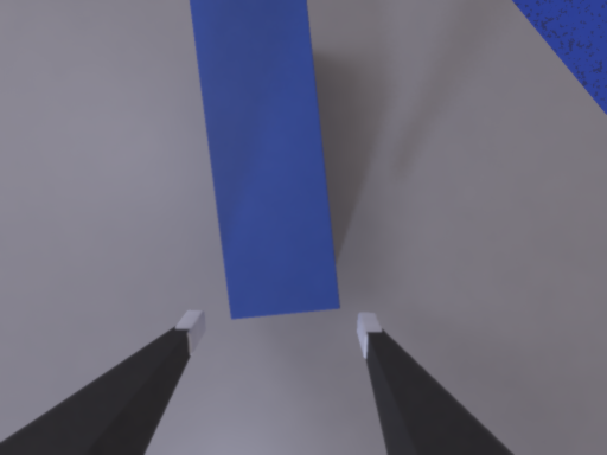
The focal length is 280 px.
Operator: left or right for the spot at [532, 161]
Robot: Right.
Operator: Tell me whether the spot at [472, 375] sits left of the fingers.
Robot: Nope.
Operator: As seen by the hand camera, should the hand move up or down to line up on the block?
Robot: Up.
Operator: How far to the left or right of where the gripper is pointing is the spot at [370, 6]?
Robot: Right by 1.6 inches.
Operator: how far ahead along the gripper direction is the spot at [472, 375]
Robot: 1.0 inches.
